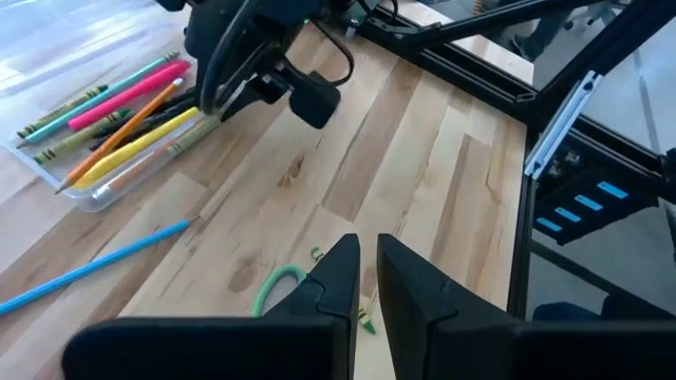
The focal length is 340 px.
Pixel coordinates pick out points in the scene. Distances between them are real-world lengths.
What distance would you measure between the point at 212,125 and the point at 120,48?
14.7 centimetres

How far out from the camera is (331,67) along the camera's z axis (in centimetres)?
47.3

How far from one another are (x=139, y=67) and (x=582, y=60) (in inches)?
21.31

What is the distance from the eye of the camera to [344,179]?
38.1 centimetres

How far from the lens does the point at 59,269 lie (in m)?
0.261

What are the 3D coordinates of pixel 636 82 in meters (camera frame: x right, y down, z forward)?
(2.646, -0.985, 3.026)

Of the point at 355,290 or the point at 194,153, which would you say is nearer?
the point at 355,290

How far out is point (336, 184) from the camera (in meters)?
0.375

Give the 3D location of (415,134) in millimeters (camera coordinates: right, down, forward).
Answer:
(99, -77, 451)

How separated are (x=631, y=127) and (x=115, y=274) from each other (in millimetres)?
3406

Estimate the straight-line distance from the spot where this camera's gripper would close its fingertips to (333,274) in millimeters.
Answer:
35

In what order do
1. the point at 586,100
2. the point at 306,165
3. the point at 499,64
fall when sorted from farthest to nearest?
the point at 499,64 → the point at 586,100 → the point at 306,165

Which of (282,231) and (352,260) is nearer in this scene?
(352,260)

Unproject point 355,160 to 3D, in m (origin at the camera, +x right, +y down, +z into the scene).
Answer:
(0.017, -0.037, 0.399)

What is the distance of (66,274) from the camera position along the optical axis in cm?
25.9

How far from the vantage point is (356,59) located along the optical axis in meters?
0.496

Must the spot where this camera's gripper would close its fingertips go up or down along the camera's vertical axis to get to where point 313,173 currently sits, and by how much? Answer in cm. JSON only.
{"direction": "up", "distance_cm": 4.0}

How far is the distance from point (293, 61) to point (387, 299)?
1.396 ft

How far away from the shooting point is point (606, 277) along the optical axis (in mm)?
1728

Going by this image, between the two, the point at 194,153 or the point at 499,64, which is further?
the point at 499,64

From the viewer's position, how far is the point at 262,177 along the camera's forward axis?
353 millimetres

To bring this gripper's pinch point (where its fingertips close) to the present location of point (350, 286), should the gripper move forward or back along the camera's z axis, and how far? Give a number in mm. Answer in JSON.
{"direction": "back", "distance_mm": 38}

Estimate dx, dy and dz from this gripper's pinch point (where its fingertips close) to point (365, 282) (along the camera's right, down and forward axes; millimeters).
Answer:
(14, 66, 217)

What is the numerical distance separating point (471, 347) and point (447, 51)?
57.6 centimetres

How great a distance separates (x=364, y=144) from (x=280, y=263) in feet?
0.599

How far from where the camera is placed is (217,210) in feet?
1.055

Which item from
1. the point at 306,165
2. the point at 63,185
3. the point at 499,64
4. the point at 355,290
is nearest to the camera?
the point at 355,290
